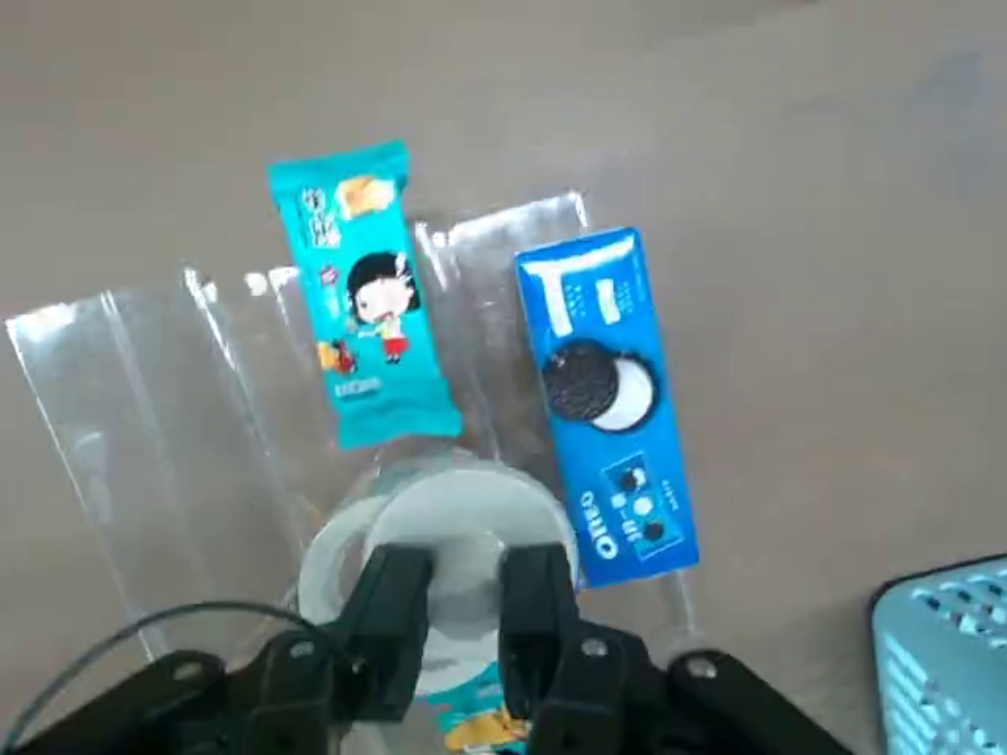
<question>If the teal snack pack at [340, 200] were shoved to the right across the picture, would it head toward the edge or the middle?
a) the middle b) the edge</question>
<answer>a</answer>
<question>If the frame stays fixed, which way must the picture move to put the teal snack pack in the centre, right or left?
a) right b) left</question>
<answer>a</answer>
